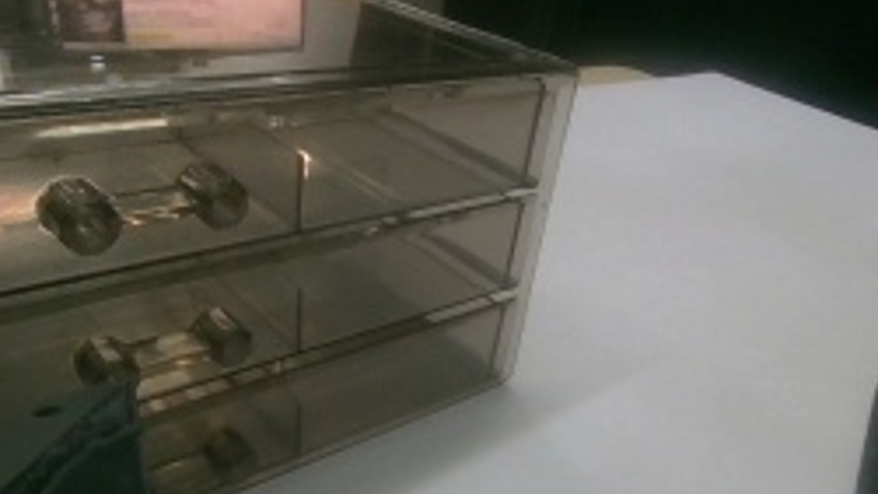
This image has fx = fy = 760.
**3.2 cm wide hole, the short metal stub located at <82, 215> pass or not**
Yes

